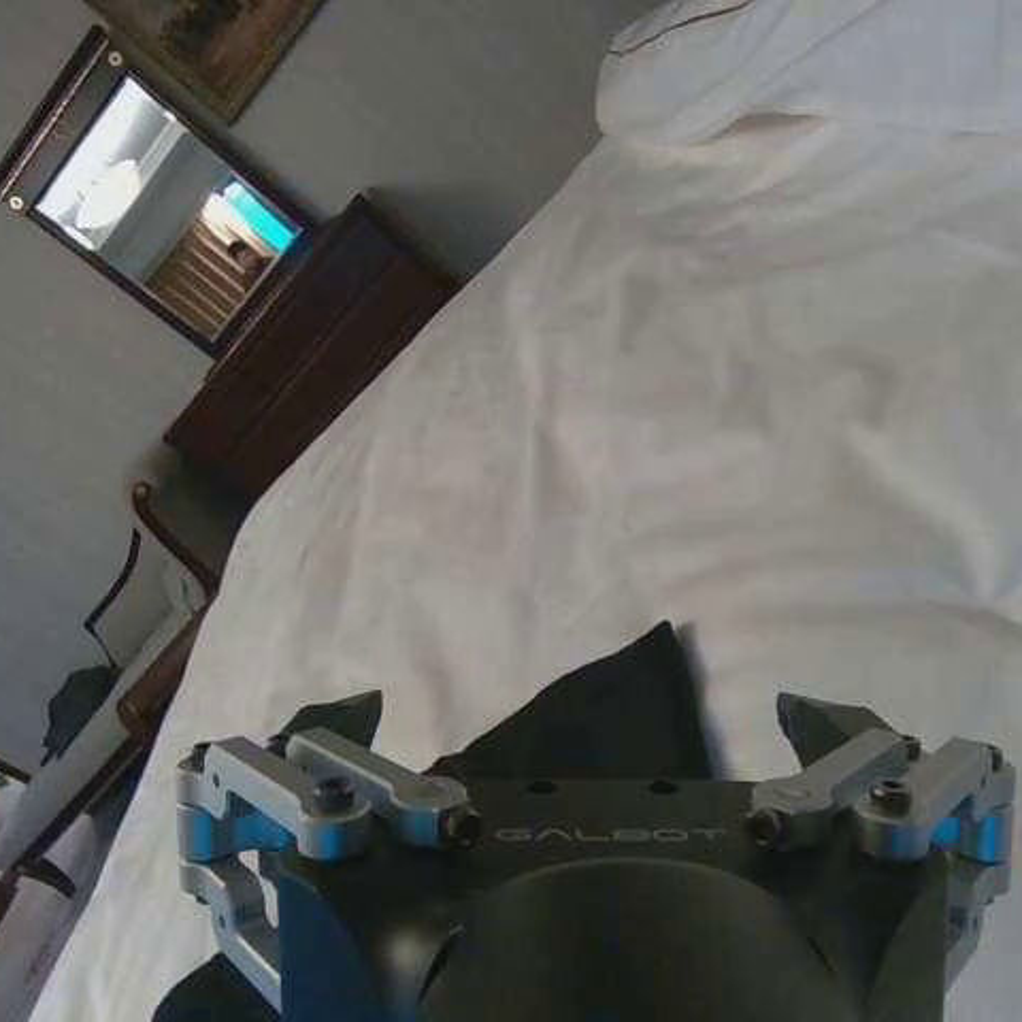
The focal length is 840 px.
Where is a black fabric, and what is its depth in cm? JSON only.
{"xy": [86, 690], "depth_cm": 359.6}
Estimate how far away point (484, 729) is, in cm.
49.0
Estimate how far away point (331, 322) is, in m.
2.904
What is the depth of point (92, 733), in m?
3.223
